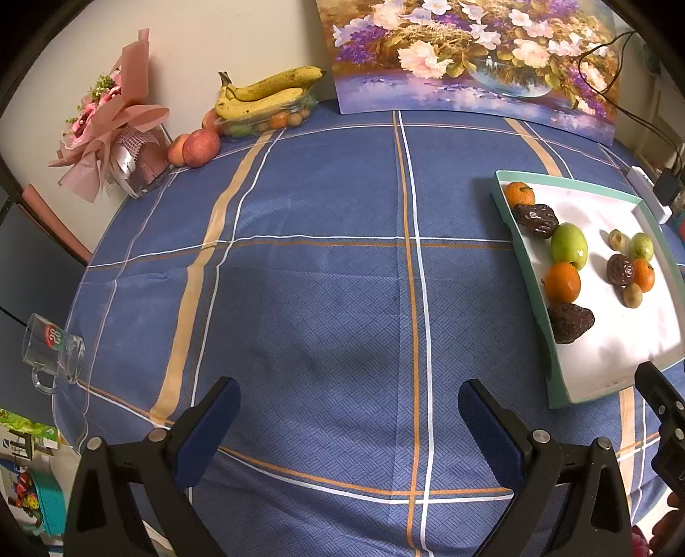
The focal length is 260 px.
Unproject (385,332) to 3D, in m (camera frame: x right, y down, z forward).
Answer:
(0.029, 0.024, 0.196)

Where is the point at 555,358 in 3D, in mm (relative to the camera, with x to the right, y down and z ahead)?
(143, 39, 134)

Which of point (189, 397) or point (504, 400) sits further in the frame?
point (189, 397)

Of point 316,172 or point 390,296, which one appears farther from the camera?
point 316,172

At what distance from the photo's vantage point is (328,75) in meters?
0.373

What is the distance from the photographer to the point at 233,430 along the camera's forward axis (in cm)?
17.8

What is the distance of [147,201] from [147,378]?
1.238ft

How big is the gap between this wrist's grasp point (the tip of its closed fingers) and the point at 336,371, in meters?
0.061

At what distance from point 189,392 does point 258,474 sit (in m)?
0.100

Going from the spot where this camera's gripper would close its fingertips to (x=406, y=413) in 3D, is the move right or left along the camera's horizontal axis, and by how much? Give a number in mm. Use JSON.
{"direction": "right", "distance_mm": 42}

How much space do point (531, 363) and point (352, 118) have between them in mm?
421

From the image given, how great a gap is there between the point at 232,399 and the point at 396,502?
5.18 inches

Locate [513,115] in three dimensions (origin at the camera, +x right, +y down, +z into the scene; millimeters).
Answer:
(296, -327, 305)

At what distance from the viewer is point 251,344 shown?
0.690 ft

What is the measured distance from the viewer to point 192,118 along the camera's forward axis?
1.378 ft

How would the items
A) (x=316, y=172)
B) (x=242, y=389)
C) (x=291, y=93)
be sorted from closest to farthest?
(x=242, y=389)
(x=316, y=172)
(x=291, y=93)

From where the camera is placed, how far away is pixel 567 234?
0.534 feet

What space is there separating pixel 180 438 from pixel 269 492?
0.436 feet

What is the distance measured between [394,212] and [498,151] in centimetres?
19.2

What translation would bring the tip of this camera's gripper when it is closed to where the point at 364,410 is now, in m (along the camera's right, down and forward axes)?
(0.013, 0.041, 0.042)

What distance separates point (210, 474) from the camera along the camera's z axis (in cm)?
16.1

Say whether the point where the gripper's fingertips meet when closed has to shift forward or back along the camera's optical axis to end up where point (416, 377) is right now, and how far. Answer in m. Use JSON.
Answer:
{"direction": "forward", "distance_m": 0.046}

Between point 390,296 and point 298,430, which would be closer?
point 298,430

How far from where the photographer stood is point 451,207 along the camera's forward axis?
0.239 meters

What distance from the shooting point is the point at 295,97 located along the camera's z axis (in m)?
0.330

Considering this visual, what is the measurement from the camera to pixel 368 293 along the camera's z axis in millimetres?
213

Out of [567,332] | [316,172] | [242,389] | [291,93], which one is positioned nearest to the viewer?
[567,332]
